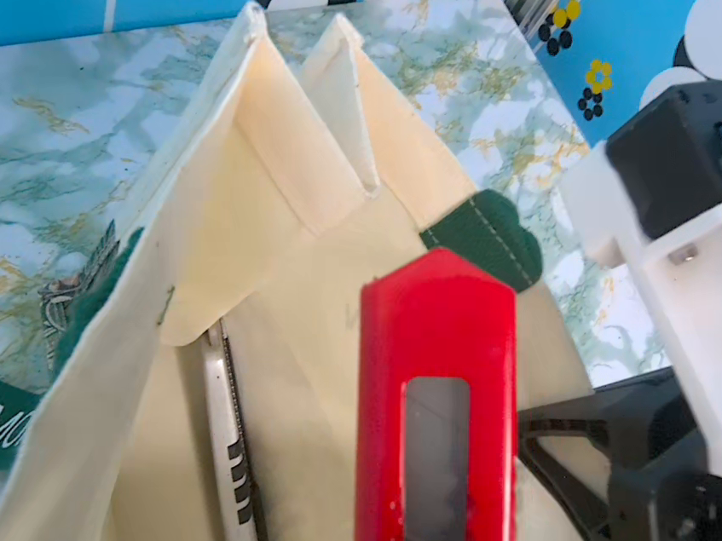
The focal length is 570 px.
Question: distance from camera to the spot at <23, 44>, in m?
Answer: 0.397 metres

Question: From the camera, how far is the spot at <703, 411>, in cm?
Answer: 13.6 centimetres

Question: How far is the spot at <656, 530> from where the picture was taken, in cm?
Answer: 12.9 centimetres

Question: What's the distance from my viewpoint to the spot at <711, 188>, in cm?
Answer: 13.5 centimetres

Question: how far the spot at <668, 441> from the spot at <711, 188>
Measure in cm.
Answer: 6.8 centimetres

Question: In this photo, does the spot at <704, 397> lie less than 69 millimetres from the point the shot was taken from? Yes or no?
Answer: no

